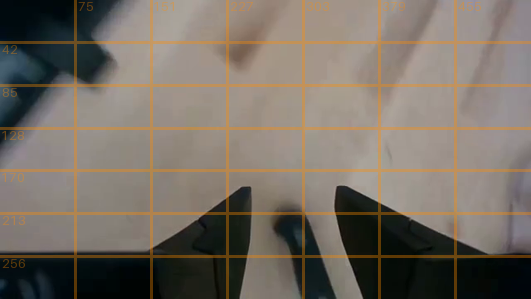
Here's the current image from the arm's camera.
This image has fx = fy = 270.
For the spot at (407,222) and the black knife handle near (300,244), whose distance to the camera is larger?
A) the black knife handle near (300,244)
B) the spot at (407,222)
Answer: A
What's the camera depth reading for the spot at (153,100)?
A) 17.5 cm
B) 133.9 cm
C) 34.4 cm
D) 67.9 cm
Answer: A
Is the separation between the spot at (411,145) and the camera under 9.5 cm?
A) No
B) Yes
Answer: A
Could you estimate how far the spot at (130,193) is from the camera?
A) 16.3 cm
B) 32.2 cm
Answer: A
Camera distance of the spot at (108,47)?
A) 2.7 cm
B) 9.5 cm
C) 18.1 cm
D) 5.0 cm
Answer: C
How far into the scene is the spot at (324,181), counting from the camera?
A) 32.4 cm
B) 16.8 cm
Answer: B
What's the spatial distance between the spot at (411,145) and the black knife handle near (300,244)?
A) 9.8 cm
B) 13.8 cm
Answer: A
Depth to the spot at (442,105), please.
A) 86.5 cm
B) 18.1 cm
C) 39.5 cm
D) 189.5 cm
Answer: B
